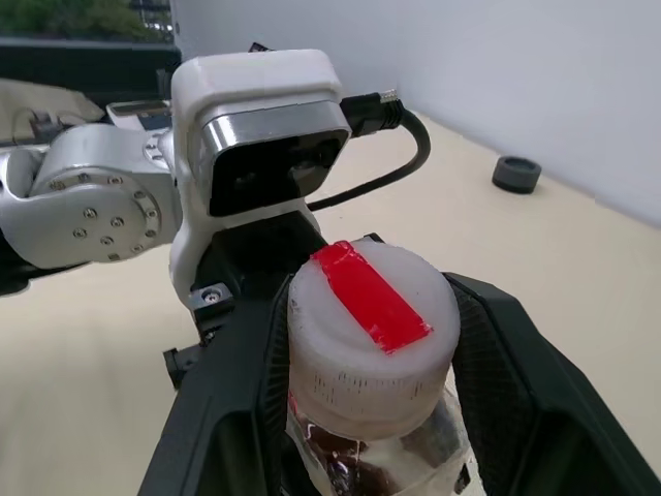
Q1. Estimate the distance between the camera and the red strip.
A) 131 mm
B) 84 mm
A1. B) 84 mm

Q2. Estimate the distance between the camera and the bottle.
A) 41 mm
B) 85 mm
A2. B) 85 mm

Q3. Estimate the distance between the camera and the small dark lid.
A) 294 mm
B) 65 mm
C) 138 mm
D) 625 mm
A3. D) 625 mm

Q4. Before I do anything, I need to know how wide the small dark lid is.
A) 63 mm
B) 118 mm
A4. A) 63 mm

